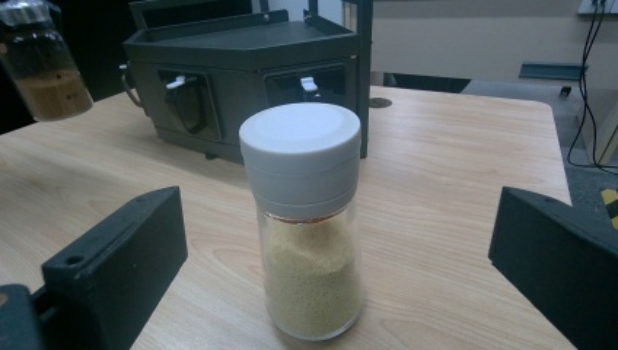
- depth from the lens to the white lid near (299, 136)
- About 6.5 inches.
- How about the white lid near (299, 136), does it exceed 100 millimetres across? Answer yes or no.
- No.
